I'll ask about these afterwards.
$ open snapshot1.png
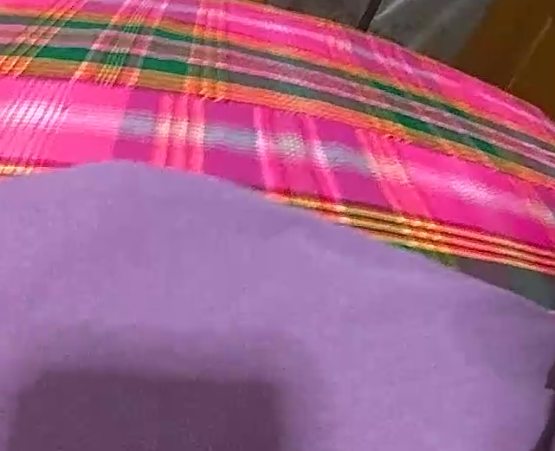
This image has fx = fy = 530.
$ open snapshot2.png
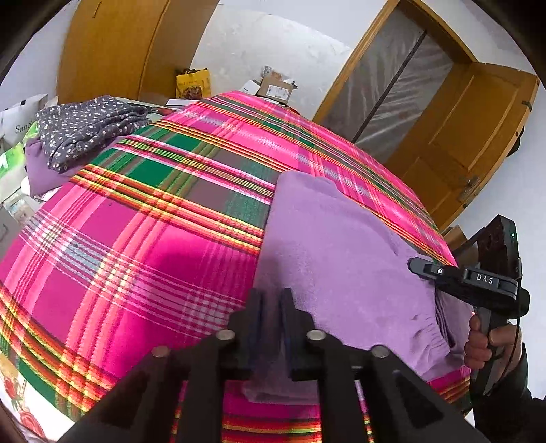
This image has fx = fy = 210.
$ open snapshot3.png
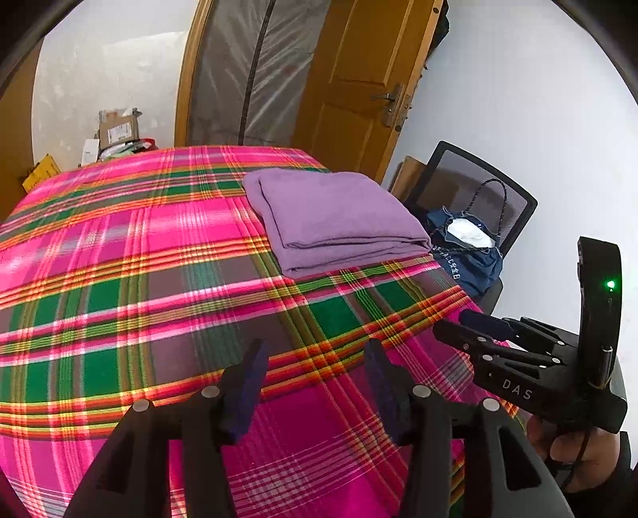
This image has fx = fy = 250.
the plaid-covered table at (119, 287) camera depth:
16.8 cm
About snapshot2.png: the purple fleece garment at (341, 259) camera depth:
16.3 cm
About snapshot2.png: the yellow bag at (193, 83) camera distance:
97.5 cm
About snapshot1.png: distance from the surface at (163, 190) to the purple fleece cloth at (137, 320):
5.4 cm
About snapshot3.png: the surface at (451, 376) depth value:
18.5 cm
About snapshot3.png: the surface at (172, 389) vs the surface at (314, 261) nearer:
The surface at (172, 389)
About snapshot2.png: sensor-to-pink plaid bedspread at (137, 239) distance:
12.4 cm
